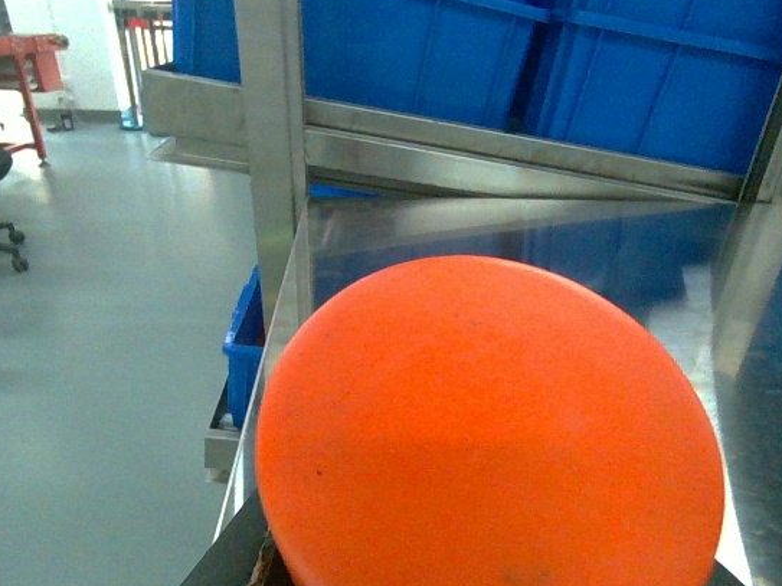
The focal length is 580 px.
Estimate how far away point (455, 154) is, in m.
0.70
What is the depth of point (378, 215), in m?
0.65
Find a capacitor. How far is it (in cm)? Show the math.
Position in the image: (493, 467)
Edge pixels: (257, 467), (720, 467)
Size in pixels = 720 - 257 = 463 px
Physical size ≈ 5.0 cm
Depth = focal length · physical size / size in pixels = 580 · 5.0 / 463 = 6.3 cm
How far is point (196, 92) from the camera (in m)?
0.67
